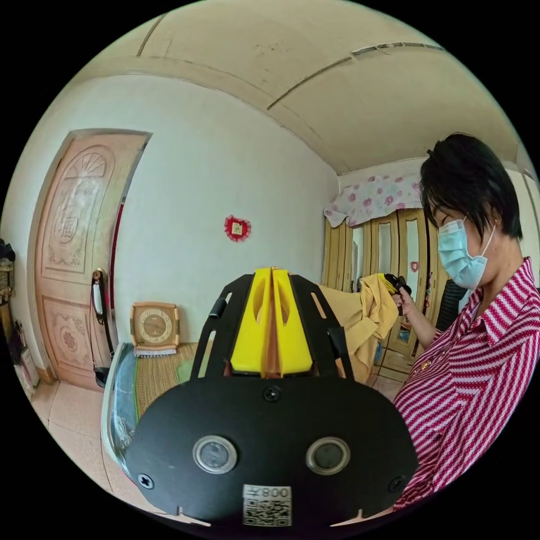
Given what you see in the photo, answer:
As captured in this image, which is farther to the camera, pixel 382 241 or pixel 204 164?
pixel 382 241

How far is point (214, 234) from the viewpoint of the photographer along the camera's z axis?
1.385 meters

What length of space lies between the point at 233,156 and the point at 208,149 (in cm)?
29.2

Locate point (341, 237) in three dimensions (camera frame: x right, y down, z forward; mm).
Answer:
(1095, -594, 2388)

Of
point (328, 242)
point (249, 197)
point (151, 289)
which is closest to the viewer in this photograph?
point (151, 289)

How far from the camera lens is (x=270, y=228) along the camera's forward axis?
5.979 ft

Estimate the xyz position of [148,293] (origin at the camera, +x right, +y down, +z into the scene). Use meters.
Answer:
(-0.998, 0.150, 1.015)

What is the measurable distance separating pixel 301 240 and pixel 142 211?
1.934 meters

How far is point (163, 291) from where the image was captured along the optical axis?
3.619ft

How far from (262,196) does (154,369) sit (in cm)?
194.1

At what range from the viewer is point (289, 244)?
2.050 metres

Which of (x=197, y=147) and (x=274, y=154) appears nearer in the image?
(x=197, y=147)

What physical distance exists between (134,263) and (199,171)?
100.3 centimetres

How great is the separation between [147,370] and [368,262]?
2661 mm

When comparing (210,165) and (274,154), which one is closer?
(210,165)

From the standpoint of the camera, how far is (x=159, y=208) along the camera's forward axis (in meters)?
1.031

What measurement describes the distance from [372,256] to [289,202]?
139.1cm

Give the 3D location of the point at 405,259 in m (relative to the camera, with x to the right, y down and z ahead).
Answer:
(1.742, -0.196, 1.667)

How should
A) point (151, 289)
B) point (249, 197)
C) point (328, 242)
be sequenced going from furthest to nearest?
point (328, 242) → point (249, 197) → point (151, 289)

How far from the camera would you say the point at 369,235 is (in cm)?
204.3

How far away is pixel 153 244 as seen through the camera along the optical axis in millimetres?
1031

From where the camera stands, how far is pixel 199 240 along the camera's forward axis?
4.237ft

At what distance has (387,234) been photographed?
1873 millimetres
